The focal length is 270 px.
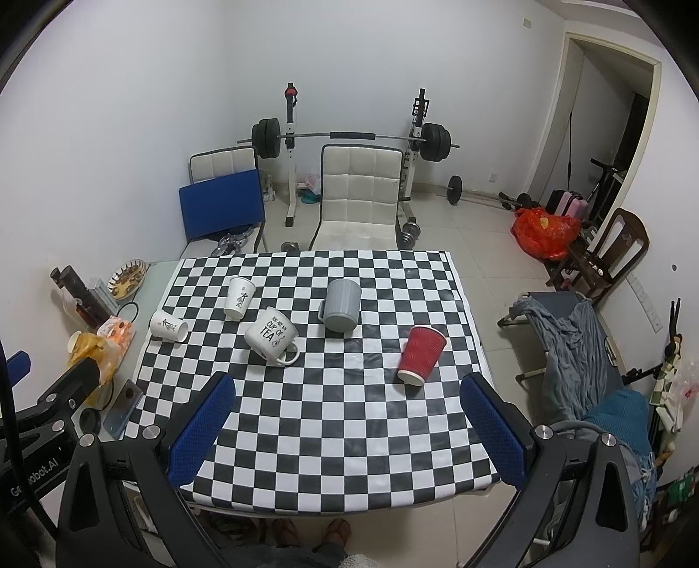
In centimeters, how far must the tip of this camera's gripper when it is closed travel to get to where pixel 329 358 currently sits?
48.8

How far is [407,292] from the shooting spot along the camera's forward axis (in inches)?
29.02

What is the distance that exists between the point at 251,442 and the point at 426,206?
2.44 m

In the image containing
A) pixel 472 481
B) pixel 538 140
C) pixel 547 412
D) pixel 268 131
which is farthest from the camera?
pixel 538 140

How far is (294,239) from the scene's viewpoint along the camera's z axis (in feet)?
6.58

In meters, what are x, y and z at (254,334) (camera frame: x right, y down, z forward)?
(-0.196, 0.079, 0.532)

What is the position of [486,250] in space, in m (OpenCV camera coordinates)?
(1.170, -0.389, 2.055)

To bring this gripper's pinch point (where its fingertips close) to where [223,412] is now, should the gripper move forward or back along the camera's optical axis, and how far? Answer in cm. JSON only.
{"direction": "back", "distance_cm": 3.3}

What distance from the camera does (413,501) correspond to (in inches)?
15.83

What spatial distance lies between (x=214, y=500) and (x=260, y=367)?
327mm

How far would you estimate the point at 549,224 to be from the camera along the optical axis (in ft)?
5.91

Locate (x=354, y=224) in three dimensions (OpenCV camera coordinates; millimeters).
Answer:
(29, -391, 1434)

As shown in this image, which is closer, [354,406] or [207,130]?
[354,406]

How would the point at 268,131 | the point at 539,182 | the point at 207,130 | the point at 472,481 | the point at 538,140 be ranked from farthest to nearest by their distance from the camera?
the point at 539,182
the point at 538,140
the point at 268,131
the point at 207,130
the point at 472,481

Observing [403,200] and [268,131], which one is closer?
[268,131]

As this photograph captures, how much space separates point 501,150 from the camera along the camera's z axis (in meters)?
2.19

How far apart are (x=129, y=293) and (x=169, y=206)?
2.091 ft

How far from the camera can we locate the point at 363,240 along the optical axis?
1.35 meters

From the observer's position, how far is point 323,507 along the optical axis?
15.53 inches

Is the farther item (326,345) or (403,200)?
(403,200)

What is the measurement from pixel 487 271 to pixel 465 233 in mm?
467

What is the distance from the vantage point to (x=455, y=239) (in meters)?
2.12

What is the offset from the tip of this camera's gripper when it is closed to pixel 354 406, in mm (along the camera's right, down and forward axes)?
(12, 195, 404)

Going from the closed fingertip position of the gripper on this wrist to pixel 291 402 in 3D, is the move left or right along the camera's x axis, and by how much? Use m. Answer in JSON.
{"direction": "left", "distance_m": 0.122}

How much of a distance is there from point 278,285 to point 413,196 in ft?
7.17

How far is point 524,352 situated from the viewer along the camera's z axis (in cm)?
144.5

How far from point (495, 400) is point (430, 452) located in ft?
1.60
